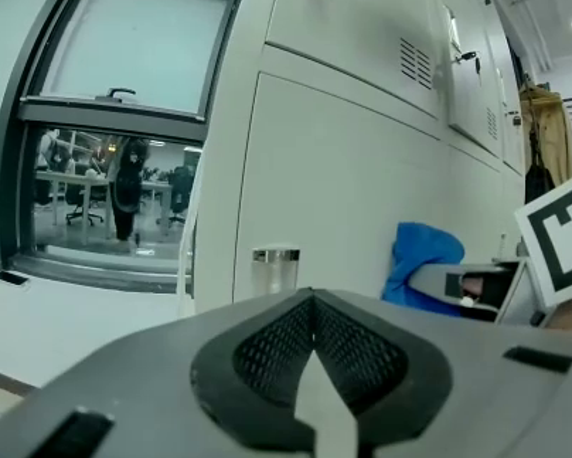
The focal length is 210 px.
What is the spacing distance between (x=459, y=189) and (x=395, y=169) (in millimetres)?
164

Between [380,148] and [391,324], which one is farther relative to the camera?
[380,148]

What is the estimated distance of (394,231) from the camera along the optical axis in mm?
231

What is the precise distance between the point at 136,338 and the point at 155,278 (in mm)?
943

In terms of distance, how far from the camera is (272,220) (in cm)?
17.8

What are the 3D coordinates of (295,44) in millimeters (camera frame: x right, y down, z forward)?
(4, -167, 150)

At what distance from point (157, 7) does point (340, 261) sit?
1.30 meters

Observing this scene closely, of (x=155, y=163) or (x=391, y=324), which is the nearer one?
(x=391, y=324)

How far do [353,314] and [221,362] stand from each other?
0.06 m

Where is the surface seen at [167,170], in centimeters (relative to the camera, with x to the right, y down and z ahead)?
(-49.4, -22.1, 81.5)

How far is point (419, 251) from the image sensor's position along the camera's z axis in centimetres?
18.4

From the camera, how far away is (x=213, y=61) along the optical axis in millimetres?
718

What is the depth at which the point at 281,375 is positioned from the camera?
8.9 cm

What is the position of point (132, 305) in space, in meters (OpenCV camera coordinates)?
(-0.592, 0.316, 0.756)

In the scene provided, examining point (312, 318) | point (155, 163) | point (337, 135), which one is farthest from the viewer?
point (155, 163)

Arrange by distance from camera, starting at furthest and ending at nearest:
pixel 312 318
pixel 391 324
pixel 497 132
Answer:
pixel 497 132
pixel 312 318
pixel 391 324

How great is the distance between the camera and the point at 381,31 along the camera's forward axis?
0.577 feet

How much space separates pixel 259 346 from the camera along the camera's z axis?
7.7 centimetres

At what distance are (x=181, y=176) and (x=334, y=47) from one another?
83.1 centimetres

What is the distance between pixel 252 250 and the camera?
17.7cm

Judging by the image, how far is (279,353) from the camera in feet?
0.29

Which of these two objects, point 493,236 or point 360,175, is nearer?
point 360,175

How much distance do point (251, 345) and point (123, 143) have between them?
0.99 meters
